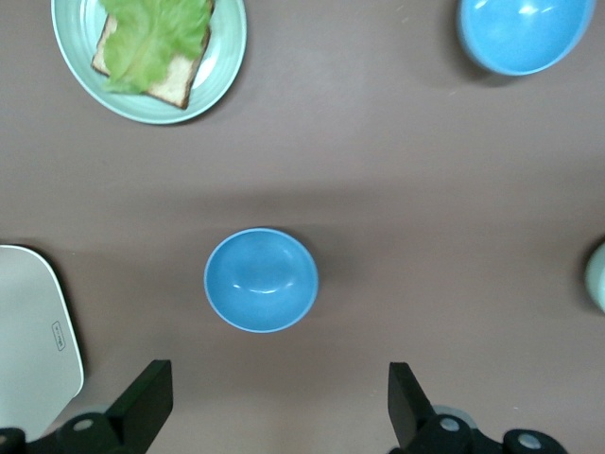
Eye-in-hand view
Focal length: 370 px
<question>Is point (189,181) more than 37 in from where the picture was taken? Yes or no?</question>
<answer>No</answer>
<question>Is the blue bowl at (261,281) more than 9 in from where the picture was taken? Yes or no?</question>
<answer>Yes</answer>
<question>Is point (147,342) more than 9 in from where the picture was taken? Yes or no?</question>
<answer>Yes</answer>
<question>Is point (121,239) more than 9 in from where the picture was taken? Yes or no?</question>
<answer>Yes</answer>
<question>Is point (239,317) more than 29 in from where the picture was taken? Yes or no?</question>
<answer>No</answer>
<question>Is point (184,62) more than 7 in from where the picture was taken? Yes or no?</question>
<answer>Yes</answer>
